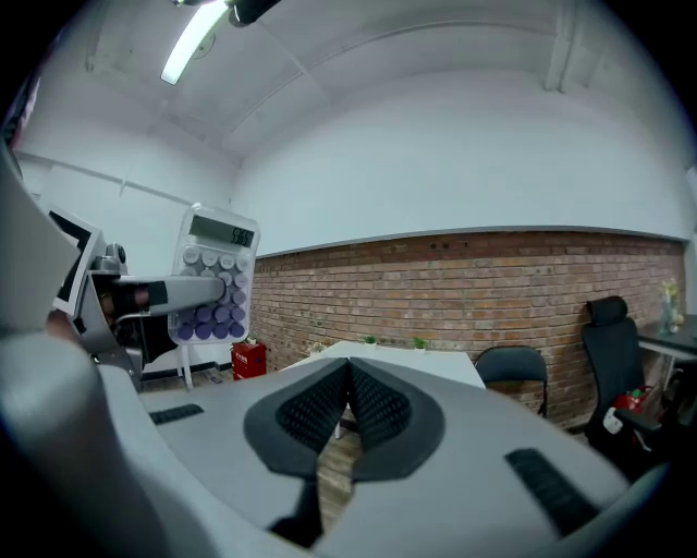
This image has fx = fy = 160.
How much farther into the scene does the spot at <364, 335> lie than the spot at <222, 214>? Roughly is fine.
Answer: 90 cm
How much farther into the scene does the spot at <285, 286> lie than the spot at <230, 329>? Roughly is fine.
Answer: 126 cm
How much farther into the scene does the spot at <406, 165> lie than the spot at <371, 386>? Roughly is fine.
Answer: 79 cm
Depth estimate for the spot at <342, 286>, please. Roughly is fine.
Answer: 116 cm
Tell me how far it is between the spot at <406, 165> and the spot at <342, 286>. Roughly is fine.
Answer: 91 cm
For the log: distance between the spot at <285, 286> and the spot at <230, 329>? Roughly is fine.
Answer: 134 cm
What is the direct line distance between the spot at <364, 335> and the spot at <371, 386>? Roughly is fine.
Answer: 102 cm
